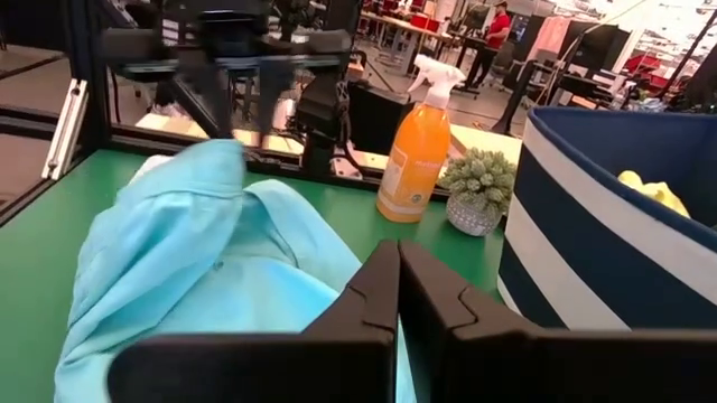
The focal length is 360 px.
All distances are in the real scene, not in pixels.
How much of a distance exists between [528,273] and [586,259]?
0.12 m

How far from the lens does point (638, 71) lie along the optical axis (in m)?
3.94

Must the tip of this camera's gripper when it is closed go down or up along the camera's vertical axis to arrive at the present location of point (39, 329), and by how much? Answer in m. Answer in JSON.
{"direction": "down", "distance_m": 0.093}

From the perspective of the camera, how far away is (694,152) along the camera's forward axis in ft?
1.51

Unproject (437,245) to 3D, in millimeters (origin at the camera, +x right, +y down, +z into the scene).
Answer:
(128, 71, 586)

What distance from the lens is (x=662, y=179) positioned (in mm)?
474

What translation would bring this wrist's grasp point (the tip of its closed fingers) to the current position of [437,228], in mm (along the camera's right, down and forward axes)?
(128, 29, 523)

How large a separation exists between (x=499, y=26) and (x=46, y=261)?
5246 mm

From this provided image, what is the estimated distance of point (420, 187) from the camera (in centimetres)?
58.3

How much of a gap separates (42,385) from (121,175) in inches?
13.27

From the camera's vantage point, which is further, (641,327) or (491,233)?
(491,233)

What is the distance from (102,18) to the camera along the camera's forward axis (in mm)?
514

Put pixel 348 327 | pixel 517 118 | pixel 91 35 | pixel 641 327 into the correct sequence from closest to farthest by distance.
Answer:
pixel 348 327 → pixel 641 327 → pixel 91 35 → pixel 517 118

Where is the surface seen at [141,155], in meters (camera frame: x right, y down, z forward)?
(-0.359, -0.078, 0.601)

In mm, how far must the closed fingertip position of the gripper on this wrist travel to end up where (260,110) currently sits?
228

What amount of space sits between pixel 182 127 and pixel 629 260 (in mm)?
709

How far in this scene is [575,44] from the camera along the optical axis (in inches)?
143.12

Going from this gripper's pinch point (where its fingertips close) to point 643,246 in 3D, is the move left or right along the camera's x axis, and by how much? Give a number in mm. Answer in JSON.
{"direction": "right", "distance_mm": 188}

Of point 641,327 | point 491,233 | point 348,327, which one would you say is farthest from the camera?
point 491,233

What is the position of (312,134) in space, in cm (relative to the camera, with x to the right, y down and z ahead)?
(-7.9, -11.6, 63.3)

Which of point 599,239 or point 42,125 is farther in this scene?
point 42,125

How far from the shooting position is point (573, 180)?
0.32 metres

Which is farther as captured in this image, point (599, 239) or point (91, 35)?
point (91, 35)

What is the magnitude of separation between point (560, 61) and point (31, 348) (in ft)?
14.67

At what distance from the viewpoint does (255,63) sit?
283 millimetres

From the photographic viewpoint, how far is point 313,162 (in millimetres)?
654

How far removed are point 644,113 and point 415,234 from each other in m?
0.34
